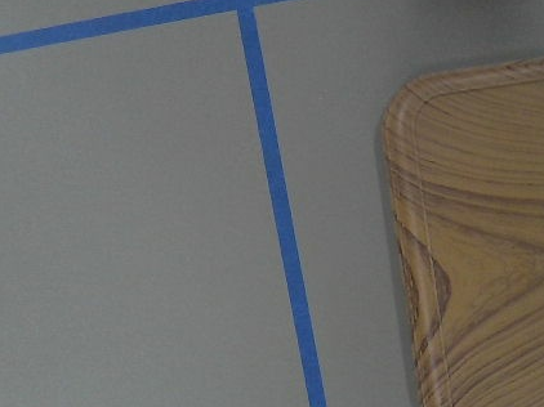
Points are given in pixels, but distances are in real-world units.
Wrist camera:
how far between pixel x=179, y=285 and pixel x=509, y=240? 19.0 cm
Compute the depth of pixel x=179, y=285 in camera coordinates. 35.0 cm
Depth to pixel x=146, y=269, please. 34.9 cm
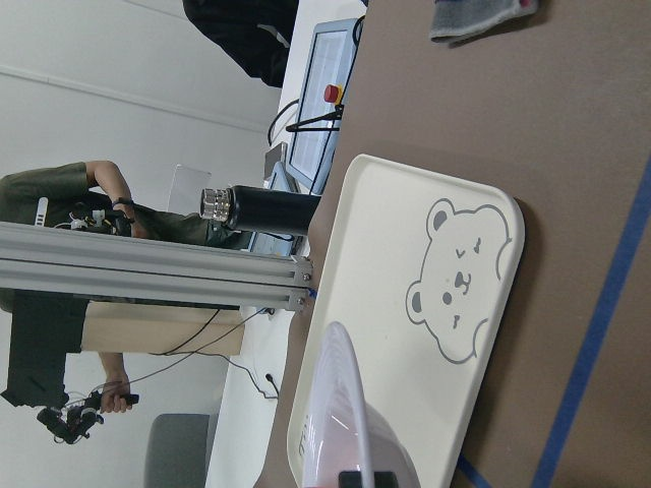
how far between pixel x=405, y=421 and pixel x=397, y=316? 8.5 cm
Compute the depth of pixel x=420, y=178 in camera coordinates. 39.8 cm
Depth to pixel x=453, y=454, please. 31.7 cm
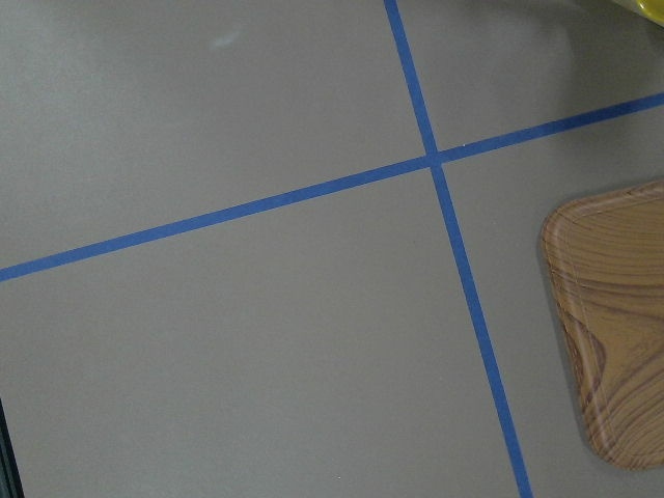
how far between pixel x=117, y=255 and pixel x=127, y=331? 6.3 cm
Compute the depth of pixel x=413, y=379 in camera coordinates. 39.2 cm
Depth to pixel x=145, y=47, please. 40.4 cm
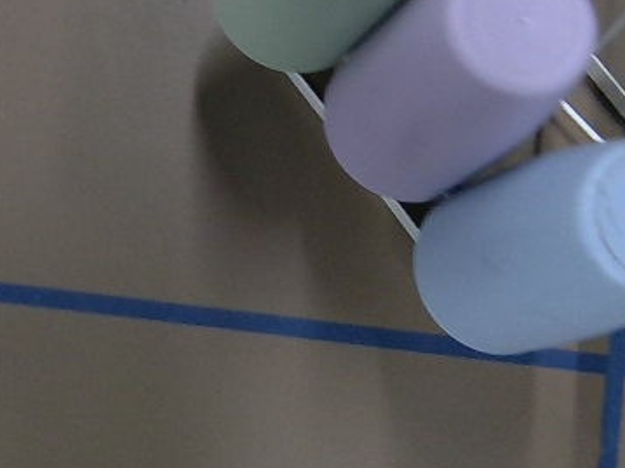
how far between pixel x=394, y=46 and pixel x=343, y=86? 3.1 cm
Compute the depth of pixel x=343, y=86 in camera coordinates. 29.2 cm
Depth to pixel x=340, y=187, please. 39.1 cm
